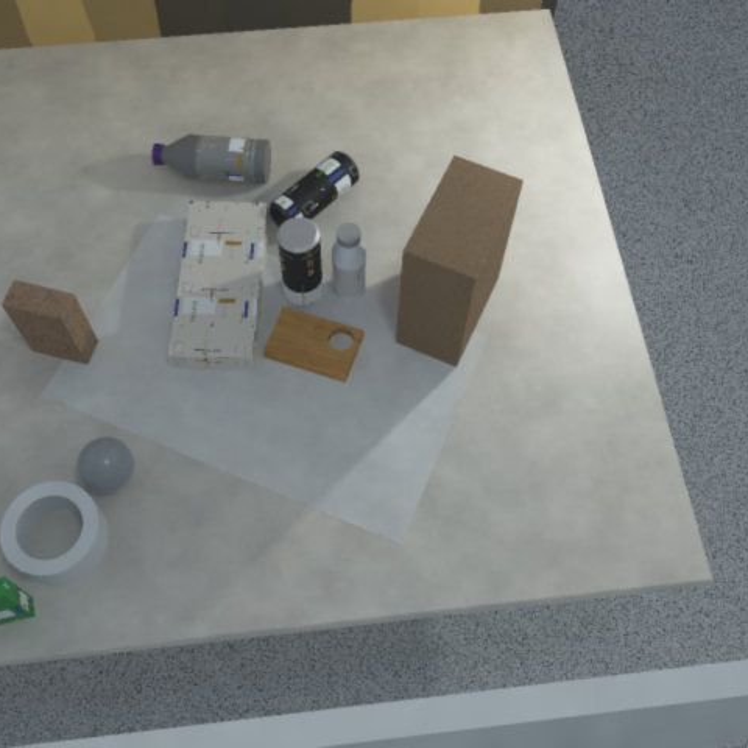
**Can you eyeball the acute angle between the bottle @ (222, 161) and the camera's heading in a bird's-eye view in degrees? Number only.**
88

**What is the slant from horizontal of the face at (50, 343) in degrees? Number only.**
90

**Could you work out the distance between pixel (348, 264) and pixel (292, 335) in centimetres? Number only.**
12.2

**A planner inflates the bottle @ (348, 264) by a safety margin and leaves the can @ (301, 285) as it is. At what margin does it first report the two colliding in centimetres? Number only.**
1.4

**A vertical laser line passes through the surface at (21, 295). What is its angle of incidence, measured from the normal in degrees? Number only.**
0

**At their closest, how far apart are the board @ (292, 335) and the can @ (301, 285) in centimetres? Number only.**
1.3

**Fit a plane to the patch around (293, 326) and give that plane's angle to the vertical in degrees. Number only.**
90

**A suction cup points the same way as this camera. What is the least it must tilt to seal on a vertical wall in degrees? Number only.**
63

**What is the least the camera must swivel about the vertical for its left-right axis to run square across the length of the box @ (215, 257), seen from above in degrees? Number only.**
1

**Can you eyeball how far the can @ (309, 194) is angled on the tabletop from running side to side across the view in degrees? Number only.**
47

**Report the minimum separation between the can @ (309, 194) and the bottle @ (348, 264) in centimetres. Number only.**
8.6

